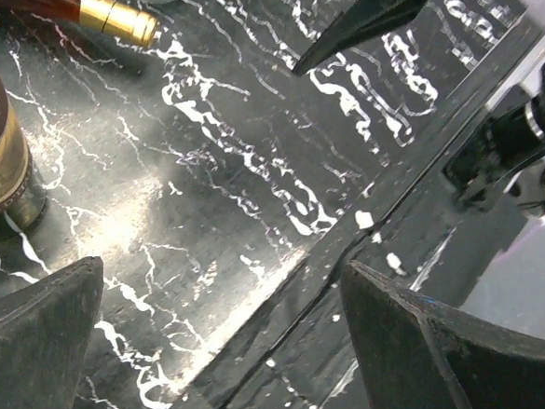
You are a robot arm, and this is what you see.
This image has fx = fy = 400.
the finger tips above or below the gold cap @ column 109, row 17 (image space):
below
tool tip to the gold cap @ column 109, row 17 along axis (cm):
27.0
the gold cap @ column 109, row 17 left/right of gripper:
left
